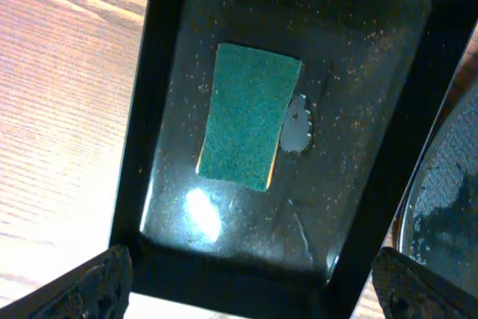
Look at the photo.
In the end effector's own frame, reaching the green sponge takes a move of 0.1 cm left, 1.5 cm up and 11.3 cm forward.
